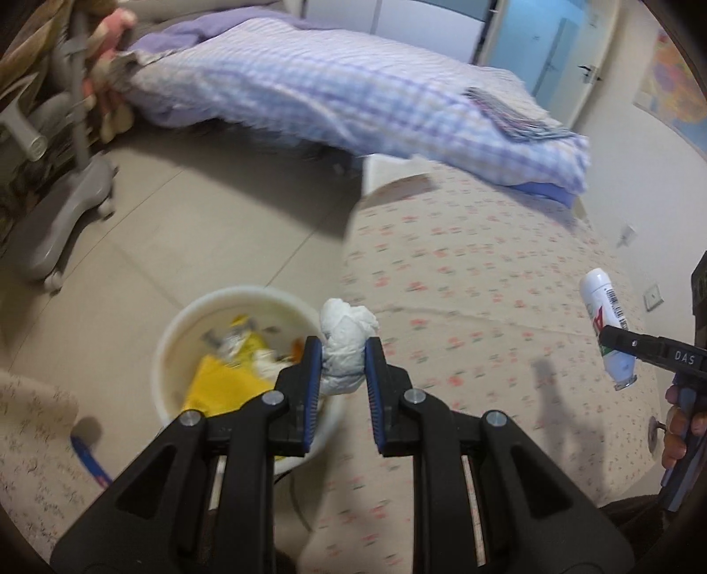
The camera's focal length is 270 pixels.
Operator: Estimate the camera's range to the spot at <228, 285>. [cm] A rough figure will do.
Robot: About 60cm.
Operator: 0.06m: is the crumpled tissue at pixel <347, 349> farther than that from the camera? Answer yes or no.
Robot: Yes.
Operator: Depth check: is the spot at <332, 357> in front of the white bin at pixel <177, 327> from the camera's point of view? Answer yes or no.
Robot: Yes.
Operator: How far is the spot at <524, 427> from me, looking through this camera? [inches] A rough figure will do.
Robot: About 8in.
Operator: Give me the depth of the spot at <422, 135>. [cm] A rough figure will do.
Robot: About 47cm.
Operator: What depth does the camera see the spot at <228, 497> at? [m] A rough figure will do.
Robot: About 0.04m.
